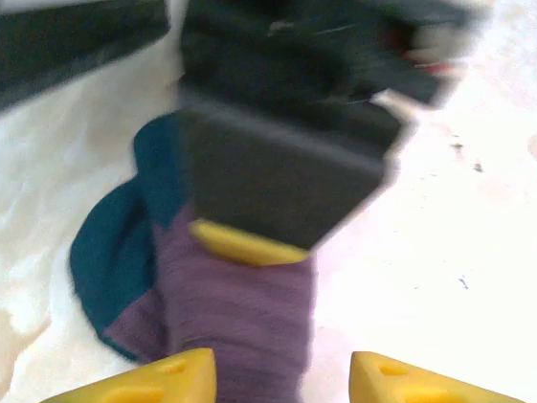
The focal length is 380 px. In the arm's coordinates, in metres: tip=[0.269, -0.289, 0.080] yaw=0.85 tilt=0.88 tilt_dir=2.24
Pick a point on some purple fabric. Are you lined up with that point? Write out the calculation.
Purple fabric: at (249, 312)
Going straight down, the gripper lands at: (260, 375)
Gap right in the image ≈ -0.005 m
Gap up in the image ≈ 0.019 m
Image right, in the arm's axes = (cos(yaw), sin(yaw)) = (cos(0.85), sin(0.85)) = (0.660, 0.751)
Image up, in the arm's axes = (-sin(yaw), cos(yaw)) = (-0.751, 0.660)
Move = gap right × image right + gap up × image up = -0.005 × (0.660, 0.751) + 0.019 × (-0.751, 0.660) = (-0.018, 0.009) m
New position = tip + move = (0.269, -0.289) + (-0.018, 0.009) = (0.251, -0.280) m
Distance to move = √((-0.018)² + 0.009²) = 0.02012 m
Lined up (within 0.02 m)? 0.02012 ≥ 0.02, so no
